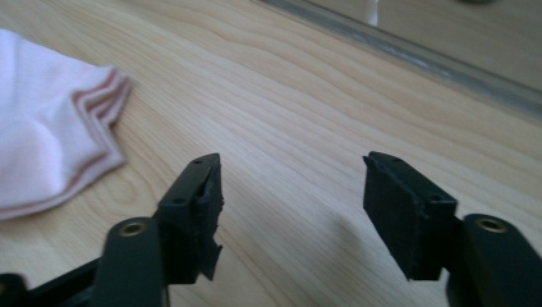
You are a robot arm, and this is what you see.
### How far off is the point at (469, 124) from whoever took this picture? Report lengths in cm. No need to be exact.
14 centimeters

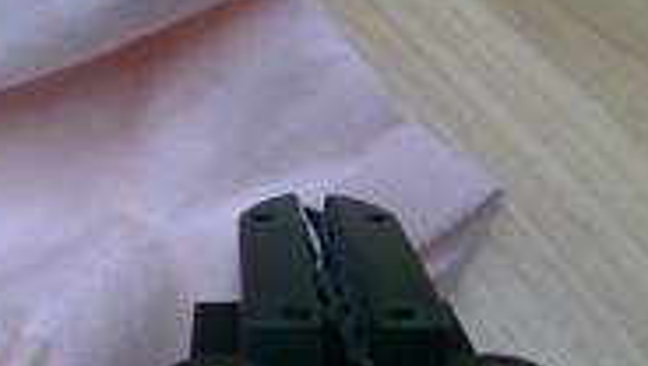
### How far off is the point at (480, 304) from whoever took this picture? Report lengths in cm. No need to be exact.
12 centimeters

